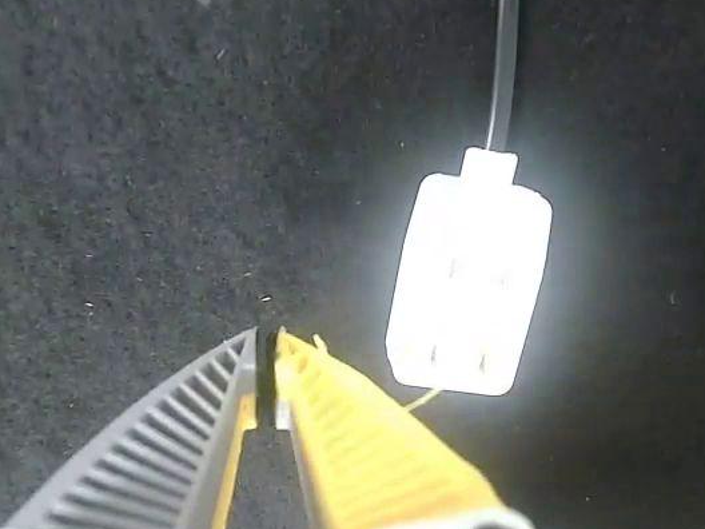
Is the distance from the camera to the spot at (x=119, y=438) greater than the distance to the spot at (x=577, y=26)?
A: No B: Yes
A
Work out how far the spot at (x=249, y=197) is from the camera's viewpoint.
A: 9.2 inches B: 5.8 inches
B
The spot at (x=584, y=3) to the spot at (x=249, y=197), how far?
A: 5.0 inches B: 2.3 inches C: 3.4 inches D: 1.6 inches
C
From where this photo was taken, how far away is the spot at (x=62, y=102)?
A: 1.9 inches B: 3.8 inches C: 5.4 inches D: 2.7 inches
C
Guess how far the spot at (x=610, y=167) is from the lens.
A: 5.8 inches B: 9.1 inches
A
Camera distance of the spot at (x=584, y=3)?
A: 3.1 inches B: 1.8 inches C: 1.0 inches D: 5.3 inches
D
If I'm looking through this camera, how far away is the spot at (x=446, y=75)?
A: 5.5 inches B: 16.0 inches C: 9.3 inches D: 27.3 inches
A
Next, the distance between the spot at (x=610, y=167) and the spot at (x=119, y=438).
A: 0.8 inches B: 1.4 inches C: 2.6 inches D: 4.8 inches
D
